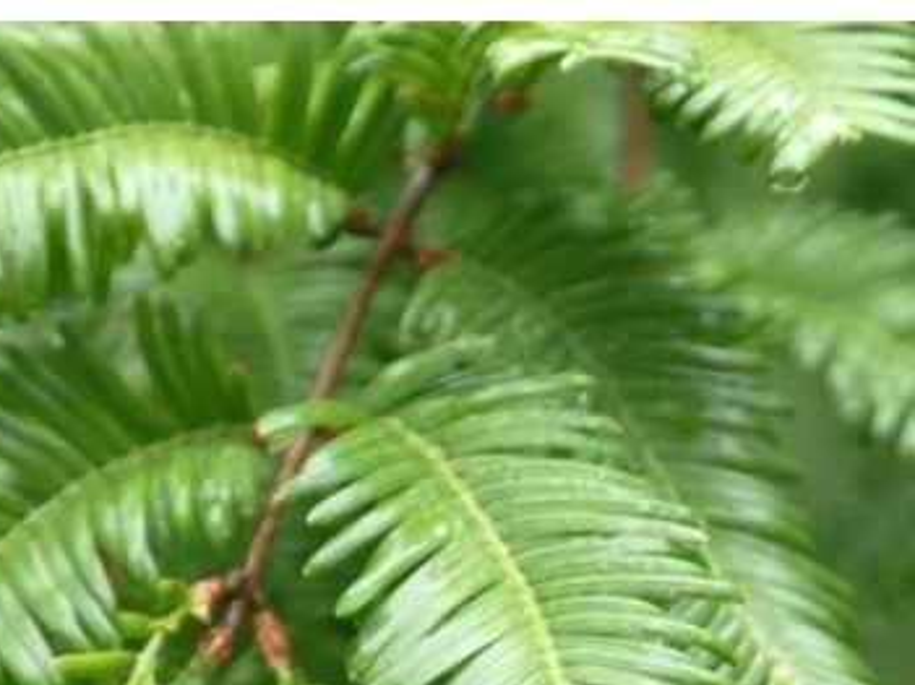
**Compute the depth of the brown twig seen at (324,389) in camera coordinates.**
32.8 cm

